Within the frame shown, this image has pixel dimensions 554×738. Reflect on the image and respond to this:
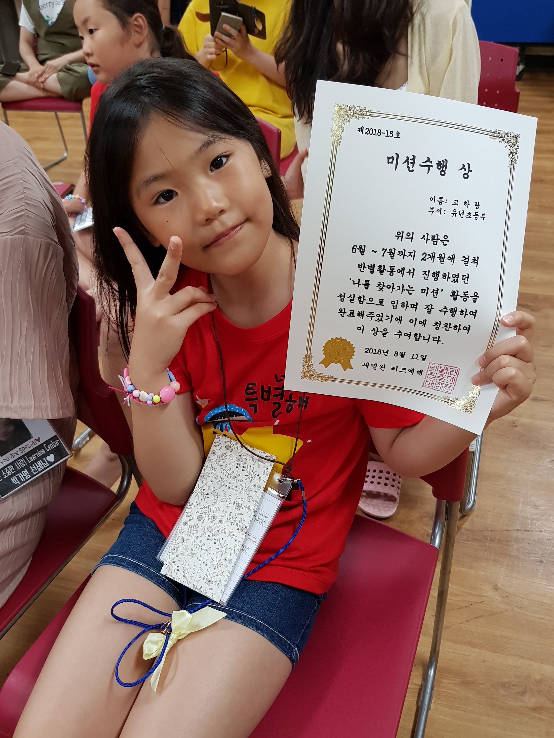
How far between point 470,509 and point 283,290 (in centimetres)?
93

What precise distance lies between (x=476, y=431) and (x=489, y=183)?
0.85 feet

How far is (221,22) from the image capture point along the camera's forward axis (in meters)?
1.89

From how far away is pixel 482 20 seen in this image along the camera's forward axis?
3.77 m

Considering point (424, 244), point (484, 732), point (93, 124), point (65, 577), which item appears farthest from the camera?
point (65, 577)

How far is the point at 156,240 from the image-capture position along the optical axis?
33.4 inches

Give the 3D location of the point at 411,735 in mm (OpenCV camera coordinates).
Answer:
(260, 710, 1162)

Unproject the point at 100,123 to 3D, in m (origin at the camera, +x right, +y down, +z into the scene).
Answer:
(-0.23, -0.32, 0.78)

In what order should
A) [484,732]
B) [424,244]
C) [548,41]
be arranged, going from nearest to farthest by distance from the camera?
[424,244] < [484,732] < [548,41]

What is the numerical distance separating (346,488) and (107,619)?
388 millimetres

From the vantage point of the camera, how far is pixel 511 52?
4.98ft

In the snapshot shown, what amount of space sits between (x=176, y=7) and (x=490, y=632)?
3.49m

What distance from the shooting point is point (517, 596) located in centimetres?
136

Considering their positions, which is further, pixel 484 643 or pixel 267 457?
pixel 484 643

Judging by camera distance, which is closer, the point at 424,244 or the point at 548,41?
the point at 424,244

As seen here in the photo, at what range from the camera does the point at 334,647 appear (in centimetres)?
84

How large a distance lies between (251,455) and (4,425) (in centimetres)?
37

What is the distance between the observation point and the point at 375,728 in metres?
0.74

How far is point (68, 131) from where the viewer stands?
380 centimetres

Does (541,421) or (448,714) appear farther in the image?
(541,421)

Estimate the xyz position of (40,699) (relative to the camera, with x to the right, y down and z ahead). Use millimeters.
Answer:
(-289, 405, 735)

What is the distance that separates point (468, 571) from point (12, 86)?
3.02 meters

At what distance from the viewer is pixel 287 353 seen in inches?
28.1
